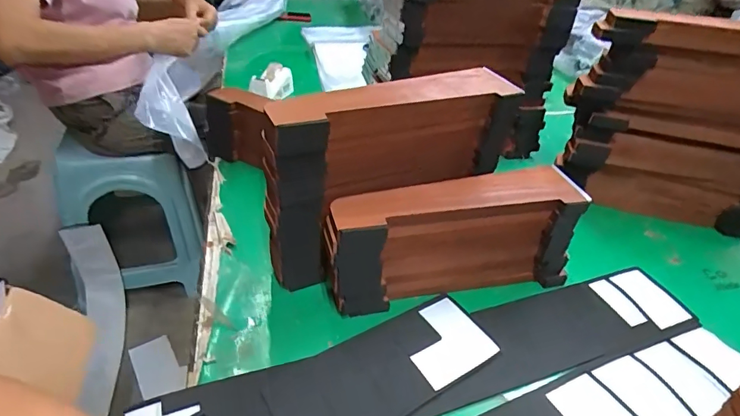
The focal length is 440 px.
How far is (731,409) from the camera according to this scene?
14.56 inches

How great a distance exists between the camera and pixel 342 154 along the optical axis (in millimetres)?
455

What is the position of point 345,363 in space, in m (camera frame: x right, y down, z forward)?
(-0.024, 0.155, 0.440)

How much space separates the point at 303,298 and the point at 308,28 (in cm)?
116.7

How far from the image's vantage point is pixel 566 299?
0.557 metres

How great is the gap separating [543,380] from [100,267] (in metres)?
1.154

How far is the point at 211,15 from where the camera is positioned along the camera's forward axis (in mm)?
1128

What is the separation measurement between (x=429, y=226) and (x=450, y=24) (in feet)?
1.094

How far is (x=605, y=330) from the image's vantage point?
519mm

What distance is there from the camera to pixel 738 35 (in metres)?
0.568

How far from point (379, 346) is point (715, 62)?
578 mm

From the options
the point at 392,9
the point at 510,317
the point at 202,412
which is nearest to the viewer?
the point at 202,412

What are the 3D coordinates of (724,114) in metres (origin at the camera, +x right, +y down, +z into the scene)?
(0.499, -0.131, 0.623)

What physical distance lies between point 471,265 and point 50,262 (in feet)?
5.879

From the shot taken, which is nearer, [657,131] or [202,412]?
[202,412]

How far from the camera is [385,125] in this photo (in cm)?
45.5

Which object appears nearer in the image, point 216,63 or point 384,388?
point 384,388

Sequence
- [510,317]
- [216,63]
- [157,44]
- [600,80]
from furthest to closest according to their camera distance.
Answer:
1. [216,63]
2. [157,44]
3. [600,80]
4. [510,317]

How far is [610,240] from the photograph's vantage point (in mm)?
645

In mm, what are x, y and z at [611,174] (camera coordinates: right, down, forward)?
(382, -53, 699)

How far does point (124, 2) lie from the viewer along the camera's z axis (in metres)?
1.020

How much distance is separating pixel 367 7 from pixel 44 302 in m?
1.482

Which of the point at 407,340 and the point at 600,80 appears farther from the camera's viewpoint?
the point at 600,80
